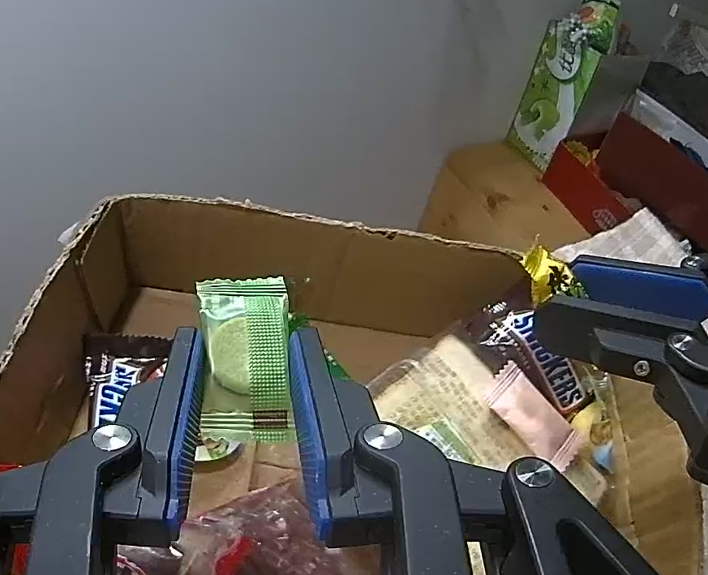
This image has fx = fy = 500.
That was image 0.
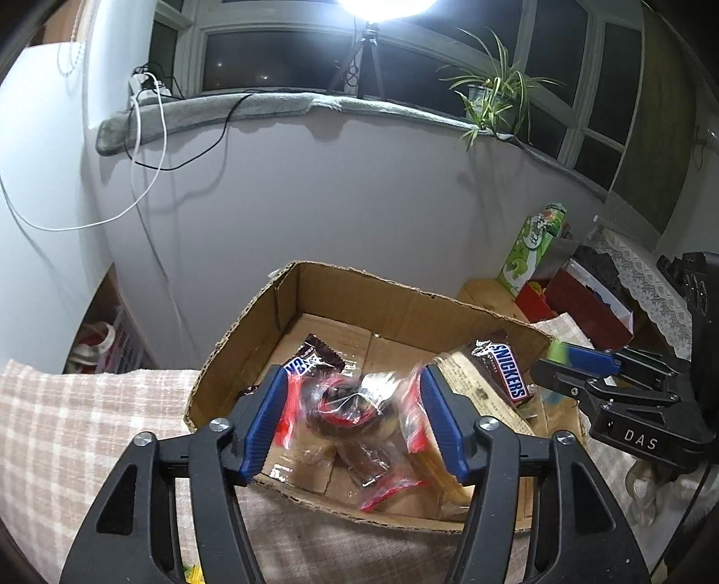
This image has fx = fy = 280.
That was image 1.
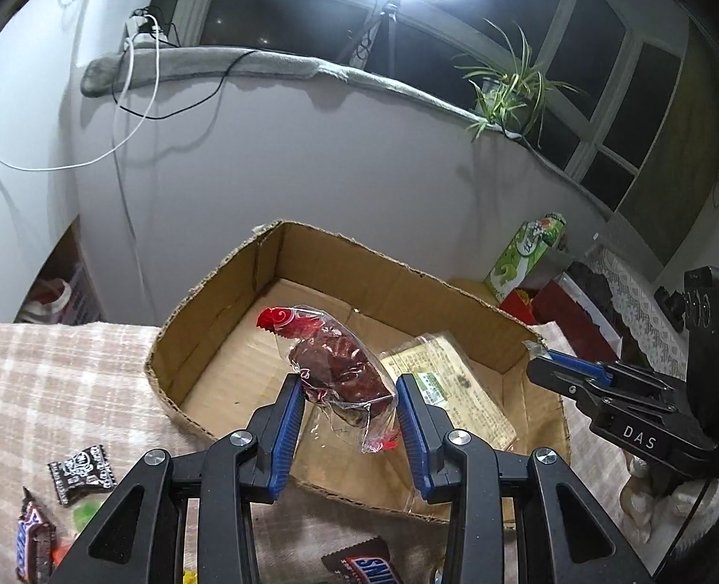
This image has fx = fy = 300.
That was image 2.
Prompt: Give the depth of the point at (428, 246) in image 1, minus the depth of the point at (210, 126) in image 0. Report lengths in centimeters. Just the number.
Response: 12.8

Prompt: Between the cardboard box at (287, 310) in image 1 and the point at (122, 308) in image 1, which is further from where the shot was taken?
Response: point at (122, 308) in image 1

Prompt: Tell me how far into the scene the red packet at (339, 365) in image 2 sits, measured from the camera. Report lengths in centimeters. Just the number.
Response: 11.3

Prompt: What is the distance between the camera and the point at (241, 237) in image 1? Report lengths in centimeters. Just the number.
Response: 52.2

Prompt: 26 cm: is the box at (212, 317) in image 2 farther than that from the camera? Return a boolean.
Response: False

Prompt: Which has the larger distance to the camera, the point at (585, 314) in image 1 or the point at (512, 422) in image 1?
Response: point at (585, 314) in image 1

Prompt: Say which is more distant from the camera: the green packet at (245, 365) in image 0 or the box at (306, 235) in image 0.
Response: box

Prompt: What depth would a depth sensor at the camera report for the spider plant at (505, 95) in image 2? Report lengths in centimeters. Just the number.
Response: 41.2

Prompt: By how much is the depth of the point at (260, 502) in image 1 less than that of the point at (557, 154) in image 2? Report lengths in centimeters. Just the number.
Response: 130.5

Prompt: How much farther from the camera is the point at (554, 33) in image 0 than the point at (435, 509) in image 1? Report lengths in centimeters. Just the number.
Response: 53.5

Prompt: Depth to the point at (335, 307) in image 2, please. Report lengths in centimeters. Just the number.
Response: 25.1

